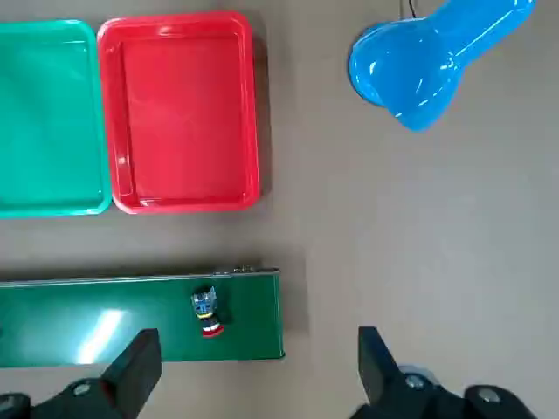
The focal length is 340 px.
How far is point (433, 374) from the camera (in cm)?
65.1
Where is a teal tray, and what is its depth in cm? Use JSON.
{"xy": [53, 147], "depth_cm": 62.0}
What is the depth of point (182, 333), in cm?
59.2
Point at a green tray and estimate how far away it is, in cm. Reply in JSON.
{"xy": [55, 322], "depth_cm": 59.8}
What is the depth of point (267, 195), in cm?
62.0
